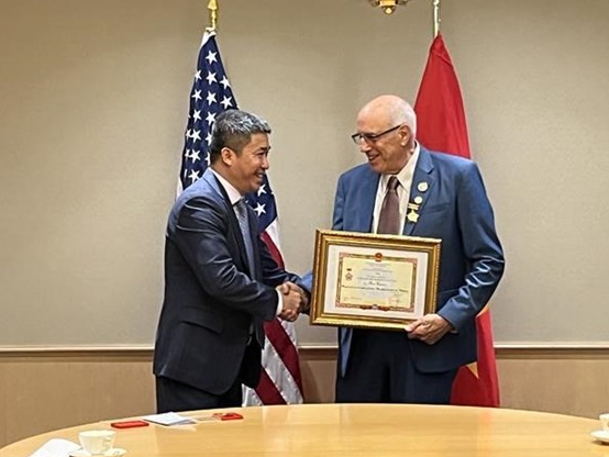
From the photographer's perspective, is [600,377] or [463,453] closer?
[463,453]

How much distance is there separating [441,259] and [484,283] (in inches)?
6.9

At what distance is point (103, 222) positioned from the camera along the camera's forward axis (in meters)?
4.97

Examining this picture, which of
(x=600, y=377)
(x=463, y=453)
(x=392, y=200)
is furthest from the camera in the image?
(x=600, y=377)

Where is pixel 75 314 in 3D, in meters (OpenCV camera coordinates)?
(-0.96, 0.36, 4.98)

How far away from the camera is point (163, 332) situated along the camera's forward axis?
4.06 metres

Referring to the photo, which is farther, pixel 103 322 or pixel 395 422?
pixel 103 322

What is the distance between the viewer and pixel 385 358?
4244mm

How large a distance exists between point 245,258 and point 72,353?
3.89ft

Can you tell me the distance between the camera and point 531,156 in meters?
5.02

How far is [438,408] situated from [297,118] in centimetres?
205

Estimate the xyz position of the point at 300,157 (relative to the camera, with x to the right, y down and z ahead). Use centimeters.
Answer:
(-2, -30, 500)

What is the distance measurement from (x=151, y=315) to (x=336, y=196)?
1.03 meters

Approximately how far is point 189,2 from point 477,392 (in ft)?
6.50

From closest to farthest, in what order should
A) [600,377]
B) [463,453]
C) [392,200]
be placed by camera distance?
1. [463,453]
2. [392,200]
3. [600,377]

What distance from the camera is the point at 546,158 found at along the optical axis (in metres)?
5.02

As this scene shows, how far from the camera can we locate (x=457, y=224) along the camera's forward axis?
425 centimetres

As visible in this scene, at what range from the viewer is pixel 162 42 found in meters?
4.97

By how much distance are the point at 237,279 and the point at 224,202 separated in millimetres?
295

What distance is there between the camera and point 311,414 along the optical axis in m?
3.12

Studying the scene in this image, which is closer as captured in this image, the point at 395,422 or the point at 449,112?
the point at 395,422

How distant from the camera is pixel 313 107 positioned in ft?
16.4

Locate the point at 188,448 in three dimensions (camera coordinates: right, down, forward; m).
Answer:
(-0.26, 0.49, 2.65)
